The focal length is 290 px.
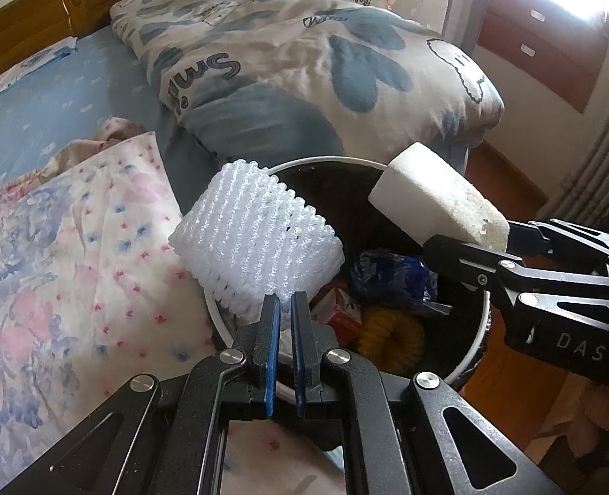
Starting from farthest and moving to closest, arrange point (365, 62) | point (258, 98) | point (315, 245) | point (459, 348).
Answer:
point (365, 62) → point (258, 98) → point (459, 348) → point (315, 245)

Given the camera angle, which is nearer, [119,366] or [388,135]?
[119,366]

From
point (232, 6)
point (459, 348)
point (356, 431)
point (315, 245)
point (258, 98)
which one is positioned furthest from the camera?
point (232, 6)

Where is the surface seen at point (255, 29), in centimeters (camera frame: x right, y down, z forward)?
(-6.9, -33.2, 34.9)

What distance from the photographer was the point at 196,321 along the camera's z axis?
0.175m

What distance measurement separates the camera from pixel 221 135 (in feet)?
0.976

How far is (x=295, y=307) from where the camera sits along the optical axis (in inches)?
4.33

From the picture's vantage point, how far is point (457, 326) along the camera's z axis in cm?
18.7

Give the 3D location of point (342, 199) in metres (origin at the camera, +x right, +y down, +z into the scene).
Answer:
(0.035, -0.044, 0.261)

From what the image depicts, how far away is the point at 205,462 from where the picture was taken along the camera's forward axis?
1.72 inches

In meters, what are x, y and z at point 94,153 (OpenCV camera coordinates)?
(-0.299, -0.130, 0.318)

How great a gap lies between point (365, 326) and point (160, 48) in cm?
69.8

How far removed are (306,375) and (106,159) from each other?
32.7cm

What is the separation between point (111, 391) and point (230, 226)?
138 millimetres

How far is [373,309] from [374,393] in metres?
0.188

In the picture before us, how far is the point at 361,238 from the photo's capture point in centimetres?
28.5

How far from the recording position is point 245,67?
309mm

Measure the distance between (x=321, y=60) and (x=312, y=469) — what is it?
0.410 m

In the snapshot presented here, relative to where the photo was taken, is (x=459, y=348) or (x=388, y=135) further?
(x=388, y=135)

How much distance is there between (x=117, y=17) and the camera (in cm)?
98.5

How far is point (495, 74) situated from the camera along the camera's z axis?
39.89 inches

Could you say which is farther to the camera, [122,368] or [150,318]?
[150,318]

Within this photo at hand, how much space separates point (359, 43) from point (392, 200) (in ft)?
1.123
